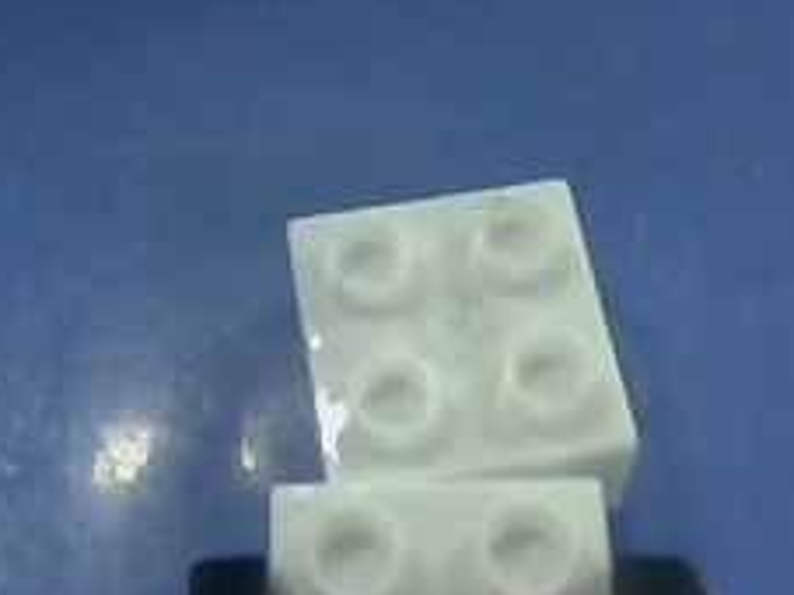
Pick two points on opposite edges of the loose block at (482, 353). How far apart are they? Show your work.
Real span ≈ 3.2 cm
Endpoints: (313, 380), (610, 334)
Span in pixels = √((610 − 313)² + (380 − 334)²) = 301 px
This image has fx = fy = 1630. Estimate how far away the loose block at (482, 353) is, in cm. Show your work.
Distance from the camera = focal length × real span ÷ span in pixels = 1630 × 3.2 ÷ 301 = 17.3 cm
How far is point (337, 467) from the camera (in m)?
0.164
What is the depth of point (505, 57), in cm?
21.5
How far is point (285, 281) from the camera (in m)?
0.198
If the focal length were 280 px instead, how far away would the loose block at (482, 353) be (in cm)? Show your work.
Distance from the camera = focal length × real span ÷ span in pixels = 280 × 3.2 ÷ 301 = 3.0 cm
